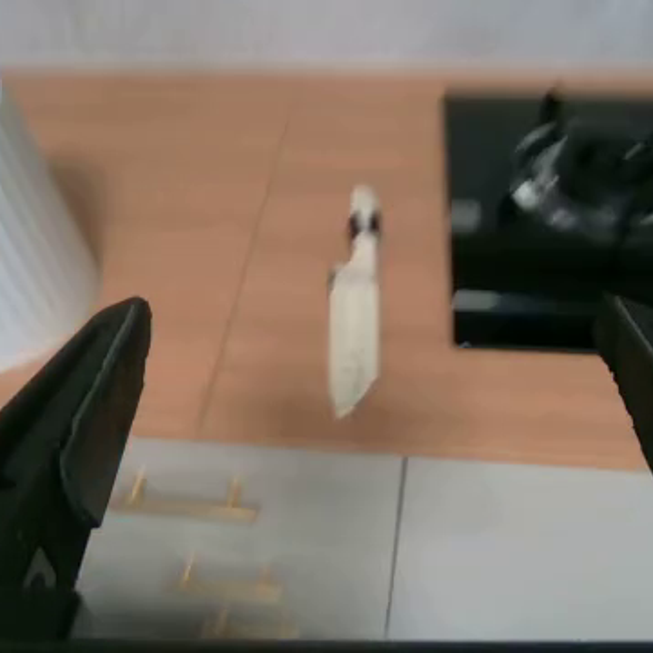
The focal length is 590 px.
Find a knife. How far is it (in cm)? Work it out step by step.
Location: (354, 289)
Opposite edges: (329, 301), (378, 302)
Size in pixels = √((378 − 329)² + (302 − 301)²) = 49 px
True size ≈ 4.1 cm
Distance = focal length × true size / size in pixels = 590 × 4.1 / 49 = 49.4 cm
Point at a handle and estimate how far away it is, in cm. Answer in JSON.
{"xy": [196, 508], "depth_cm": 41.2}
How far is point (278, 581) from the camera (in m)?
0.382
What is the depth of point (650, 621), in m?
0.353
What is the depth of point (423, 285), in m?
0.518
